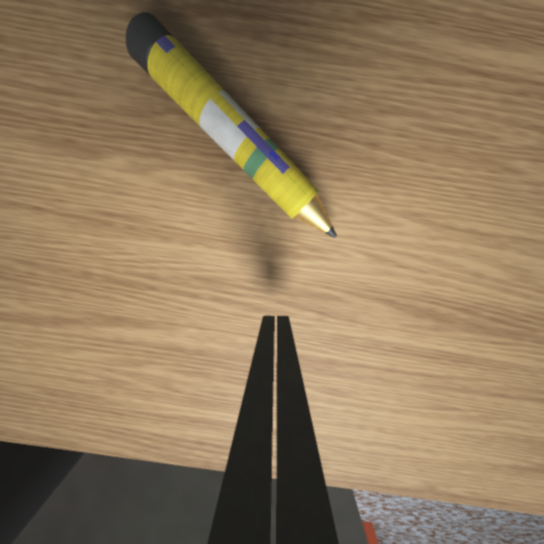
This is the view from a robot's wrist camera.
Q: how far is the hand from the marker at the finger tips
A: about 8.4 centimeters
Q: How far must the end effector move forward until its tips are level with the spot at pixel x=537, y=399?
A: about 1.4 centimeters
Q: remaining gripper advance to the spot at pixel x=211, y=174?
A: about 1.8 centimeters
